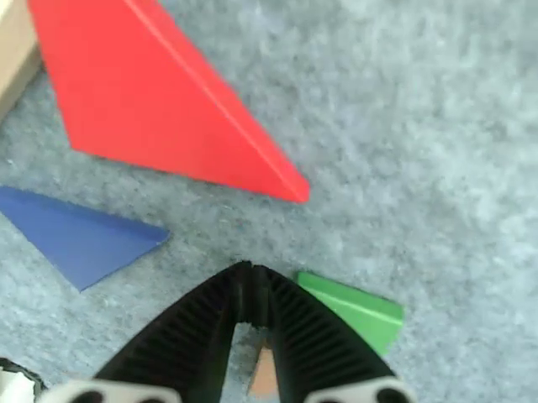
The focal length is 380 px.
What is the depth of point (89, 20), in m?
0.08
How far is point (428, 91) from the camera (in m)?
0.09
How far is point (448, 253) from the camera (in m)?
0.11
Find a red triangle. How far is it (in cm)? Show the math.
Location: (143, 101)
Edge pixels: (152, 167), (183, 35)
Size in the image = √((183 − 152)² + (167 − 35)²) = 136 px
Real size ≈ 3.6 cm
Depth = focal length × real size ÷ size in the image = 380 × 3.6 ÷ 136 = 10.1 cm
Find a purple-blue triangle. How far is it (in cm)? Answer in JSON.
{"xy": [88, 243], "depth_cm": 12.7}
